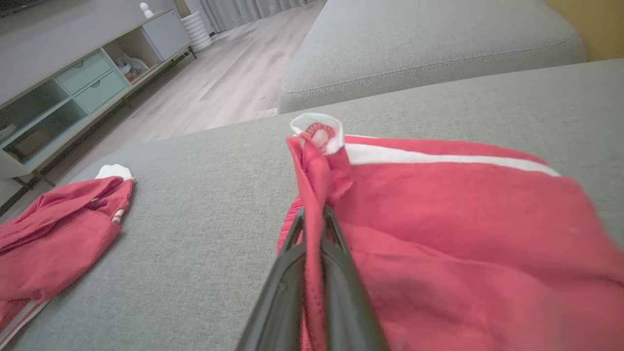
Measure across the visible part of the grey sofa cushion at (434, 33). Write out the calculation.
Actual size: about 50.4 cm
Opposite edges: (293, 58), (557, 13)
Apparent size = sqrt((557 - 293)^2 + (58 - 13)^2) = 268 px
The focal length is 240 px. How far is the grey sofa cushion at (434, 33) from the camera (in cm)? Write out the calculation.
Distance from the camera = focal length * actual size / apparent size = 240 * 50.4 / 268 = 45.1 cm
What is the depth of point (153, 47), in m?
2.097
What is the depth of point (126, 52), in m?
2.159
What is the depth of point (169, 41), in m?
2.239
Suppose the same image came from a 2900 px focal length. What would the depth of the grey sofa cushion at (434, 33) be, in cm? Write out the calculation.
Distance from the camera = focal length * actual size / apparent size = 2900 * 50.4 / 268 = 545.4 cm
